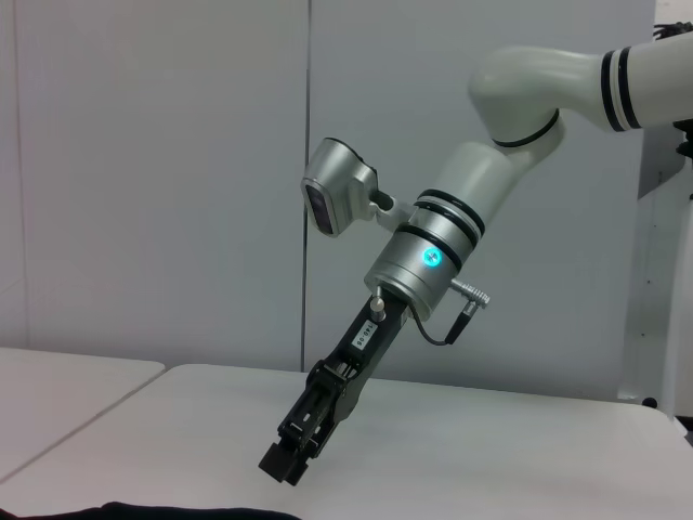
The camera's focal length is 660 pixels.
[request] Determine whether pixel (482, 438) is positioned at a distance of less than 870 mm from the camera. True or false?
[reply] True.
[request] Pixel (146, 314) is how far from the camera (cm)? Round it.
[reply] 85 cm.
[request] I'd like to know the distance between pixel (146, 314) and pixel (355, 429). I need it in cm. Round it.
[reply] 35 cm.
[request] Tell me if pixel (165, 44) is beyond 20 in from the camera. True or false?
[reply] True.
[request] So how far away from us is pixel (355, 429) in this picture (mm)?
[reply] 641 mm.
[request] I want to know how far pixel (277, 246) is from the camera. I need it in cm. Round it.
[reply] 80 cm.
